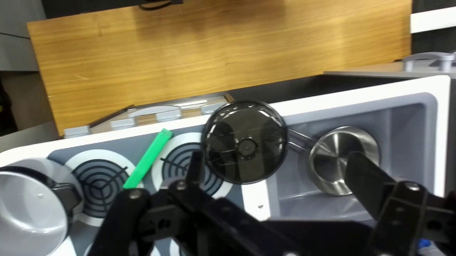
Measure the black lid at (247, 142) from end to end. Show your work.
Real size ≈ 11.6 cm
Edge pixels: (201, 142), (287, 142)
Size in pixels = 287 - 201 = 86 px
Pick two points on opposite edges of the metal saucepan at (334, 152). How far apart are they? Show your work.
Real size ≈ 11.6 cm
Edge pixels: (333, 130), (337, 195)
Size in pixels = √((337 - 333)² + (195 - 130)²) = 65 px
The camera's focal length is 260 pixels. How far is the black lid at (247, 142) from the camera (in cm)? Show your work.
Depth = focal length · real size / size in pixels = 260 · 11.6 / 86 = 35.1 cm
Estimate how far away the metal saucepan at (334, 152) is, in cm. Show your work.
Depth = focal length · real size / size in pixels = 260 · 11.6 / 65 = 46.4 cm
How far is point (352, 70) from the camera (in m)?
0.666
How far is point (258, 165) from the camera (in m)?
0.360
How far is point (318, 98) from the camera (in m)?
0.363
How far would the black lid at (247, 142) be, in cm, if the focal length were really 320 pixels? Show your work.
Depth = focal length · real size / size in pixels = 320 · 11.6 / 86 = 43.2 cm
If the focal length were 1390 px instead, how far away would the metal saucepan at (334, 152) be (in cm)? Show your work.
Depth = focal length · real size / size in pixels = 1390 · 11.6 / 65 = 248.1 cm
